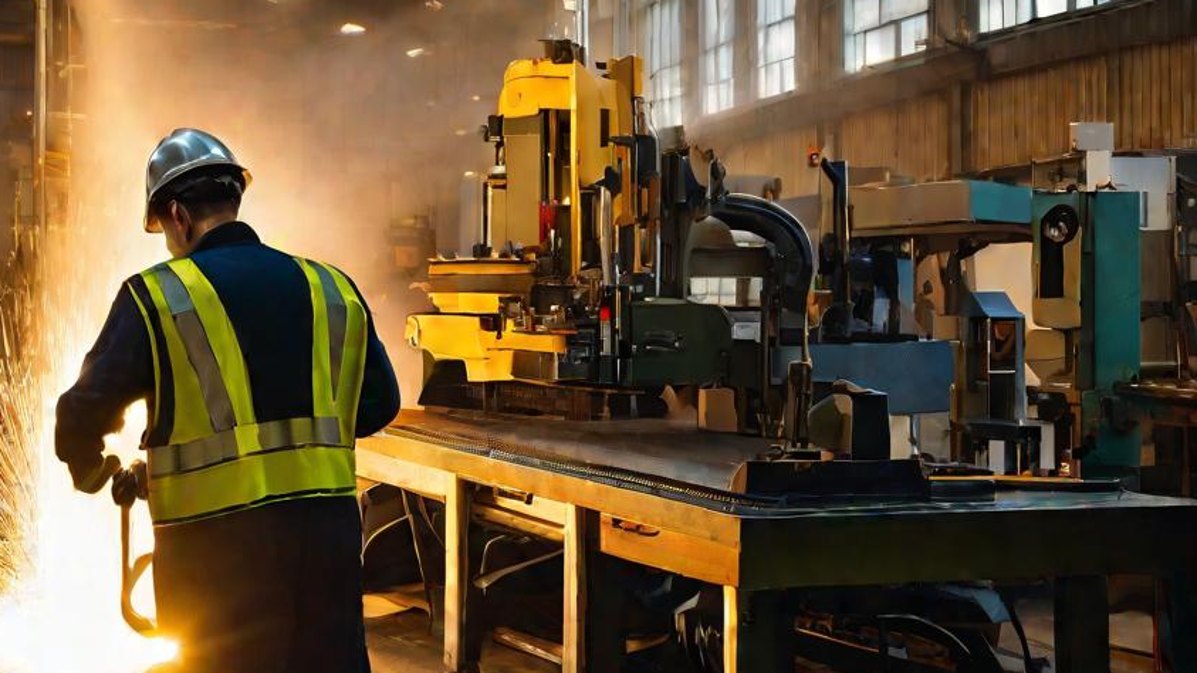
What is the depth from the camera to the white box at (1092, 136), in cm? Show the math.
Opposite edges: (1070, 136), (1114, 136)
True size parallel to the image plane ~ 17.8 cm
Apparent size = 1114 - 1070 = 44 px
Focal length ~ 1580 px
Depth = focal length * true size / apparent size = 1580 * 17.8 / 44 = 639.2 cm
